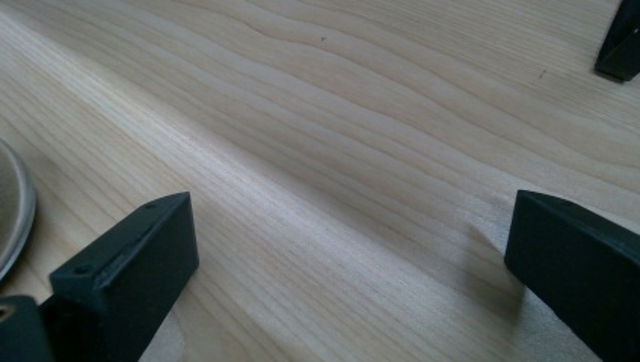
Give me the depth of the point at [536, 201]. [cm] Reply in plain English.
The camera is separated from the point at [536, 201] by 7.2 cm.
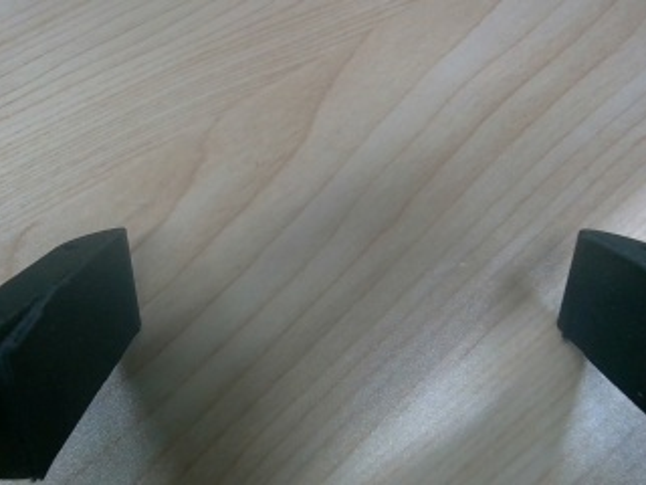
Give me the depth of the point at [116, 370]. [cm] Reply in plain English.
The camera is separated from the point at [116, 370] by 9.1 cm.
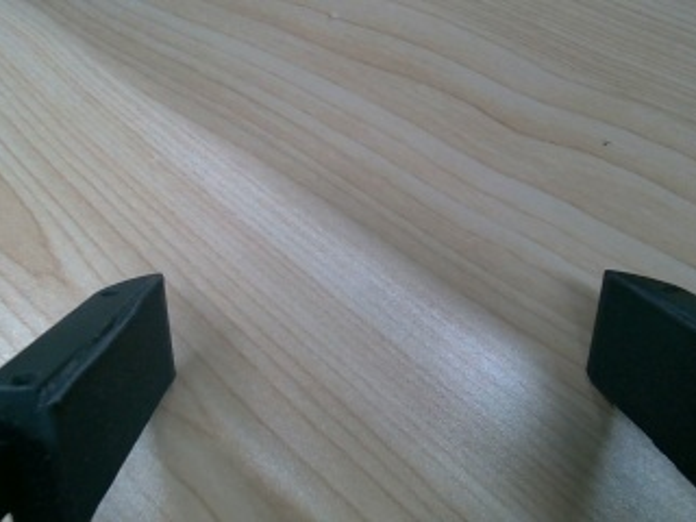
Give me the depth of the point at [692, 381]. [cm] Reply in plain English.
The camera is separated from the point at [692, 381] by 6.4 cm.
